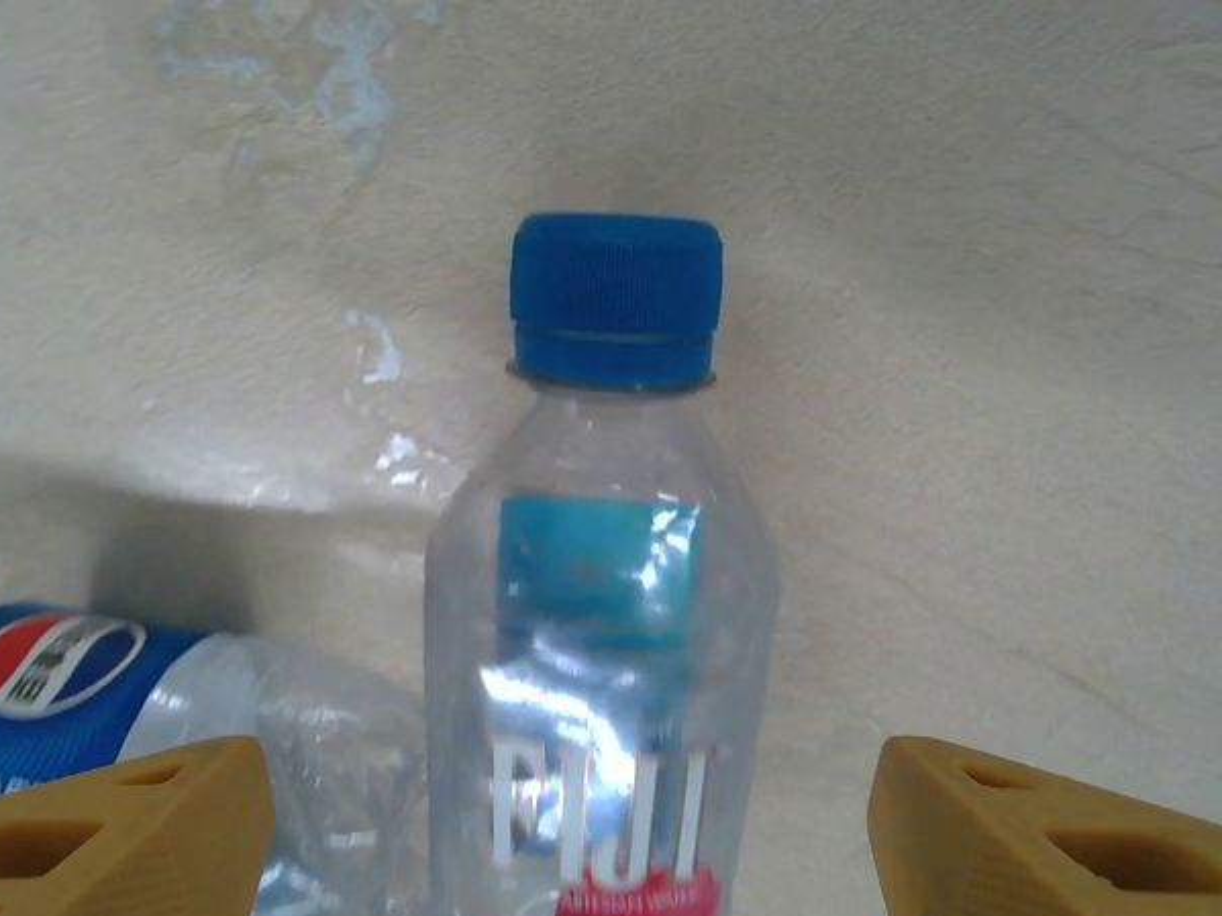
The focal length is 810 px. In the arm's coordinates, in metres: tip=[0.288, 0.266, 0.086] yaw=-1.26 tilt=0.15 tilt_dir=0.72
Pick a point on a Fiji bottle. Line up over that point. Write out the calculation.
Fiji bottle: at (600, 674)
Going straight down, the gripper lands at: (579, 676)
Error right in the image ≈ 0.002 m
Error up in the image ≈ 0.000 m
Image right, in the arm's axes = (cos(yaw), sin(yaw)) = (cos(-1.26), sin(-1.26)) = (0.306, -0.952)
Image up, in the arm's axes = (-sin(yaw), cos(yaw)) = (0.952, 0.306)
Move = error right × image right + error up × image up = 0.002 × (0.306, -0.952) + 0.000 × (0.952, 0.306) = (0.001, -0.002) m
Target = tip + move = (0.288, 0.266) + (0.001, -0.002) = (0.289, 0.264) m
Distance to move = √(0.001² + (-0.002)²) = 0.002 m
Lined up before the move (within 0.02 m)? 0.002 < 0.02, so yes
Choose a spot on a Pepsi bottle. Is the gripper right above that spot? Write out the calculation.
Pepsi bottle: at (100, 692)
Going straight down, the gripper lands at: (579, 676)
Error right in the image ≈ -0.083 m
Error up in the image ≈ -0.015 m
Image right, in the arm's axes = (cos(yaw), sin(yaw)) = (cos(-1.26), sin(-1.26)) = (0.306, -0.952)
Image up, in the arm's axes = (-sin(yaw), cos(yaw)) = (0.952, 0.306)
Move = error right × image right + error up × image up = -0.083 × (0.306, -0.952) + (-0.015) × (0.952, 0.306) = (-0.040, 0.074) m
Target = tip + move = (0.288, 0.266) + (-0.040, 0.074) = (0.248, 0.340) m
Distance to move = √((-0.040)² + 0.074²) = 0.084 m
Lined up (within 0.02 m)? 0.084 ≥ 0.02, so no
